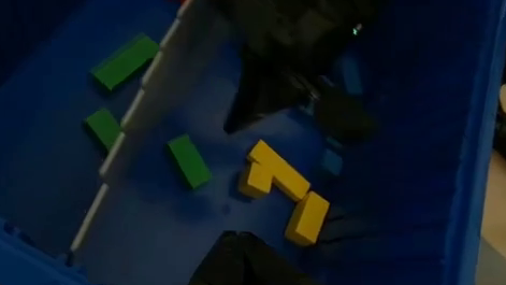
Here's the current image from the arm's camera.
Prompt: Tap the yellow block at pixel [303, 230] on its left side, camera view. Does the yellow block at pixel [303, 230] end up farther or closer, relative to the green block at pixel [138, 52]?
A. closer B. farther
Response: B. farther

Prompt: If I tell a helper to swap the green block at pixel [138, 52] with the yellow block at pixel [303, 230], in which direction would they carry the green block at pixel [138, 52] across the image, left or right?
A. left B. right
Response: B. right

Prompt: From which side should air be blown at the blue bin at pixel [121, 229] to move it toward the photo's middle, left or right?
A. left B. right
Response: A. left

